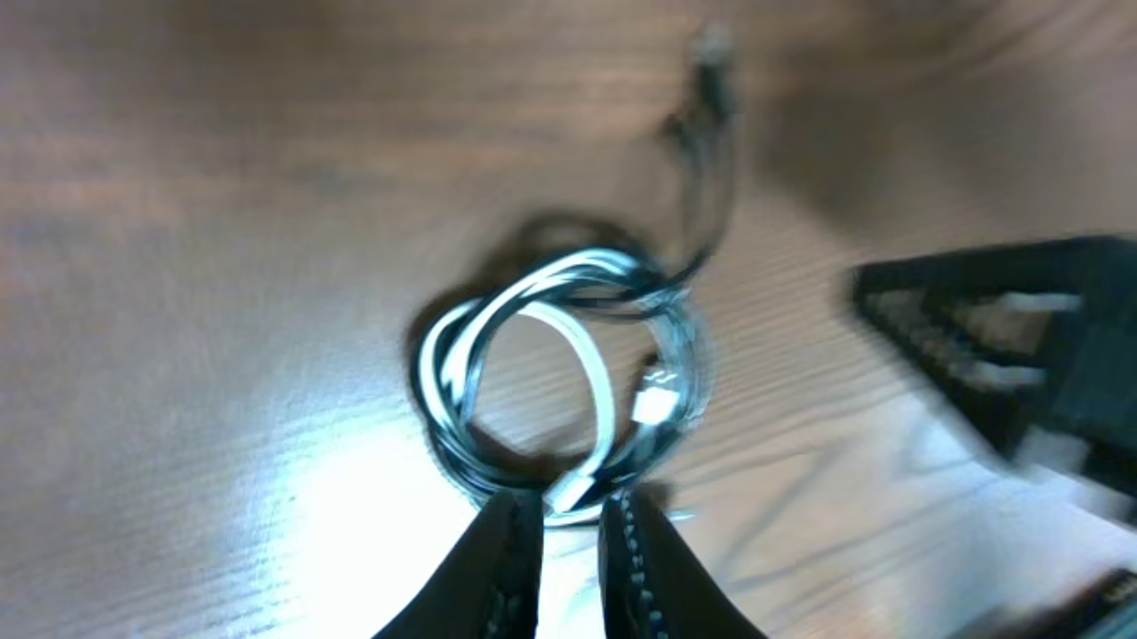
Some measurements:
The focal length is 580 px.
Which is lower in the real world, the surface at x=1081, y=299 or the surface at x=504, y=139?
The surface at x=504, y=139 is lower.

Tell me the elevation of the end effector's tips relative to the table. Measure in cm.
I'd estimate 14.7 cm.

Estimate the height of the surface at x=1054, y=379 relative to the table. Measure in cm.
Its height is 14.3 cm.

